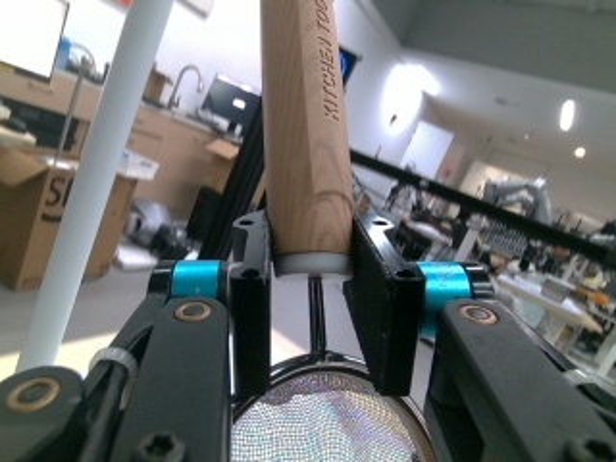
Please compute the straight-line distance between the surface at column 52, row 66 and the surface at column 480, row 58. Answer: It's about 5.09 m.
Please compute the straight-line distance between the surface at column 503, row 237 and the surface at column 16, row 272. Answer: It's about 3.44 m.
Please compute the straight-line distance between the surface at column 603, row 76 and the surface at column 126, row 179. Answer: It's about 5.22 m.
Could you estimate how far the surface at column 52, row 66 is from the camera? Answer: Approximately 1.55 m.
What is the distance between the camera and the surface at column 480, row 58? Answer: I'd estimate 5.31 m.
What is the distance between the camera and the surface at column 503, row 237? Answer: I'd say 3.60 m.
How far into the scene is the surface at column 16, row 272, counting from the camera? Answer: 1.50 m, roughly.
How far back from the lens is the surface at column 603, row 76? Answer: About 4.81 m.
